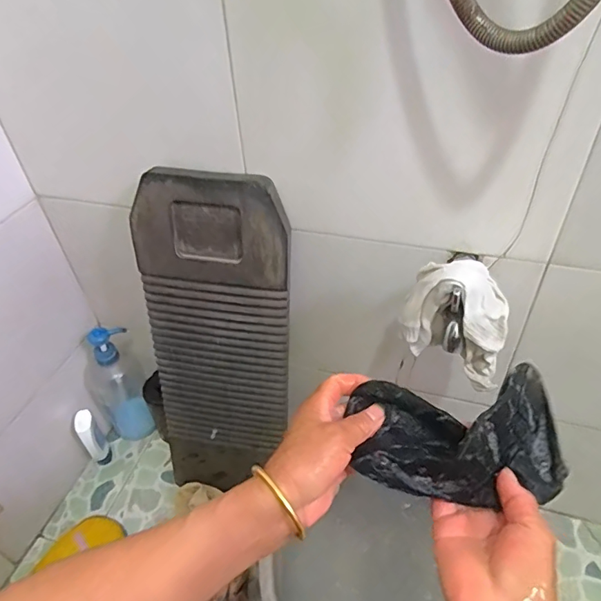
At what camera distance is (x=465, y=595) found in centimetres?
28.5

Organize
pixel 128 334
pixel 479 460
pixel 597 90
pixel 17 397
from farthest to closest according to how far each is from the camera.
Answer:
pixel 128 334 > pixel 17 397 > pixel 597 90 > pixel 479 460

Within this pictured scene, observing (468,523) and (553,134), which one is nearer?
(468,523)

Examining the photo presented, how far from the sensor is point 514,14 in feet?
1.181

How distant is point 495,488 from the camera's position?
0.344 m

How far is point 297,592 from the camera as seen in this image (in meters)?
0.631

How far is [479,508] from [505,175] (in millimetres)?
294

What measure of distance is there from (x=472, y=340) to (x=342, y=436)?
0.161m

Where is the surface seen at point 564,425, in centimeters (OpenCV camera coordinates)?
(39.7, 18.9, 71.6)

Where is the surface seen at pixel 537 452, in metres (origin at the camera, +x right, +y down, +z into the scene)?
(0.182, 0.116, 0.365)

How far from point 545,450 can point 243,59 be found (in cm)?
43.3

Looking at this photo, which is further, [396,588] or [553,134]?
[396,588]

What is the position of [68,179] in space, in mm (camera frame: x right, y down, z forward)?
(-330, -173, 679)

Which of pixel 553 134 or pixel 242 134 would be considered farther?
pixel 242 134

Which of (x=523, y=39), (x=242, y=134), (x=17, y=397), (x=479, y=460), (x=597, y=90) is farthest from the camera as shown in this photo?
(x=17, y=397)

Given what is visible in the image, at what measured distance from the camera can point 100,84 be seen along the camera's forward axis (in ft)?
2.015

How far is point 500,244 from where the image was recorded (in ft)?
1.626

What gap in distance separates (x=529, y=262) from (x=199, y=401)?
48.5 cm

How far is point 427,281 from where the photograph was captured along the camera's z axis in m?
0.429

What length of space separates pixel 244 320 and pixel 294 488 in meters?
0.312

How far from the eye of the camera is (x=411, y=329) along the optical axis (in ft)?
1.486

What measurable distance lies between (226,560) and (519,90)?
42.6 cm

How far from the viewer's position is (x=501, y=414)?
34.3cm
